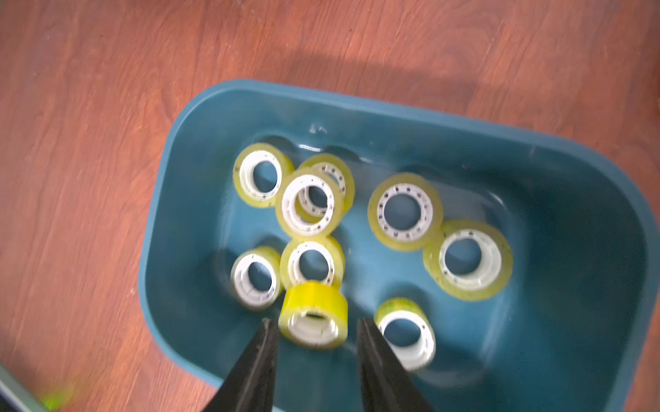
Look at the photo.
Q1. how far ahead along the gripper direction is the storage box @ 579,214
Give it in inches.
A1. ~1.6 inches

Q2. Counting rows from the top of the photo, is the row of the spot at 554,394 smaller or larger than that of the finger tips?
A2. larger

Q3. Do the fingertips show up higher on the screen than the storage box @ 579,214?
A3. no

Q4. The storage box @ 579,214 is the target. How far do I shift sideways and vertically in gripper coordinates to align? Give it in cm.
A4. right 12.9 centimeters, then up 3.2 centimeters

